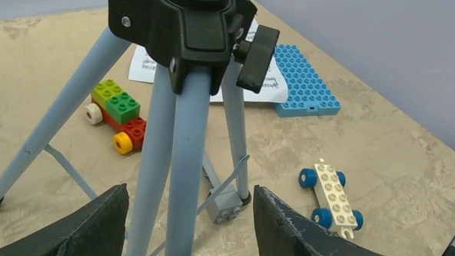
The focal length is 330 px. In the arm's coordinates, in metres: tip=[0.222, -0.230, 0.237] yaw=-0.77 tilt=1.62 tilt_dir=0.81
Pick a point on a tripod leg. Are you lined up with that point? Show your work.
Tripod leg: pixel (183, 204)
Where the gripper would land if it went straight down: (190, 192)
Error right in the image ≈ -0.003 m
Error up in the image ≈ -0.010 m
Image right, in the arm's axes = (cos(yaw), sin(yaw)) = (cos(-0.77), sin(-0.77)) = (0.718, -0.696)
Image up, in the arm's axes = (-sin(yaw), cos(yaw)) = (0.696, 0.718)
Move = error right × image right + error up × image up = -0.003 × (0.718, -0.696) + (-0.010) × (0.696, 0.718) = (-0.009, -0.005) m
Target = tip + move = (0.222, -0.230) + (-0.009, -0.005) = (0.213, -0.235) m
Distance to move = √((-0.009)² + (-0.005)²) = 0.010 m
Lined up (within 0.02 m)? 0.010 < 0.02, so yes
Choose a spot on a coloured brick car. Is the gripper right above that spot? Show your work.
Coloured brick car: pixel (115, 108)
Where the gripper would land if it went straight down: (190, 192)
Error right in the image ≈ -0.069 m
Error up in the image ≈ 0.233 m
Image right, in the arm's axes = (cos(yaw), sin(yaw)) = (cos(-0.77), sin(-0.77)) = (0.718, -0.696)
Image up, in the arm's axes = (-sin(yaw), cos(yaw)) = (0.696, 0.718)
Move = error right × image right + error up × image up = -0.069 × (0.718, -0.696) + 0.233 × (0.696, 0.718) = (0.113, 0.215) m
Target = tip + move = (0.222, -0.230) + (0.113, 0.215) = (0.335, -0.015) m
Distance to move = √(0.113² + 0.215²) = 0.243 m
Lined up (within 0.02 m)? 0.243 ≥ 0.02, so no
